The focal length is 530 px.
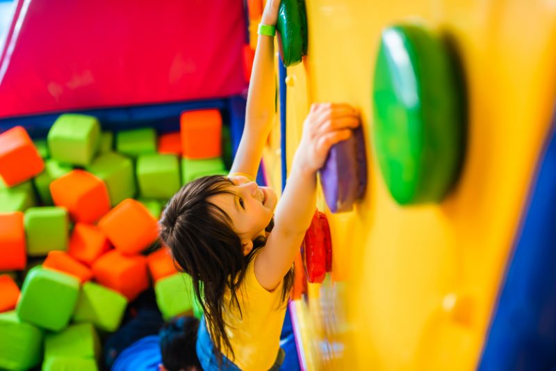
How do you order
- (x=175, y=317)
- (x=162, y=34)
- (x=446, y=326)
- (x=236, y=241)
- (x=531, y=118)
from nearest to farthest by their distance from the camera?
(x=531, y=118) < (x=446, y=326) < (x=236, y=241) < (x=175, y=317) < (x=162, y=34)

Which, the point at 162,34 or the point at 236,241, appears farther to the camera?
the point at 162,34

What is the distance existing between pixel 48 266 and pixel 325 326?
3.48ft

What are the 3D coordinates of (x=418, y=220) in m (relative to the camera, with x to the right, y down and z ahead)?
(0.11, 0.03, 0.40)

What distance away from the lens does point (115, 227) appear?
1658mm

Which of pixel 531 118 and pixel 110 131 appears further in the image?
pixel 110 131

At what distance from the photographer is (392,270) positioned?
478mm

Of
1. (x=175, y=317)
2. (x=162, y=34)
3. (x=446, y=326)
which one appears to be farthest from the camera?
(x=162, y=34)

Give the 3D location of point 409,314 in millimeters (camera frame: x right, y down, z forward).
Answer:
(109, 107, 442)

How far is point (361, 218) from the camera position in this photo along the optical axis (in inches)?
21.9

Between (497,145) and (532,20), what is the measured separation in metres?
0.07

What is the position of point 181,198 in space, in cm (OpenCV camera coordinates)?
(-14, 2, 75)

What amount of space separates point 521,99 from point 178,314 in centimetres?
139

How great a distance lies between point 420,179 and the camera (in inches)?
12.4

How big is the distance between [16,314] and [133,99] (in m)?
0.78

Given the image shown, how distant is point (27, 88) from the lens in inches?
69.1

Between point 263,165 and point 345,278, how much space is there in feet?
3.08

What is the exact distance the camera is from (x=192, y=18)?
176 centimetres

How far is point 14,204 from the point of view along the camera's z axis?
1.67 metres

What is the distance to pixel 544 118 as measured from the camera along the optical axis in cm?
24

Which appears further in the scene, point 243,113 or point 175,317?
point 243,113

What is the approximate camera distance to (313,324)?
0.98m

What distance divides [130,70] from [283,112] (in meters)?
0.93
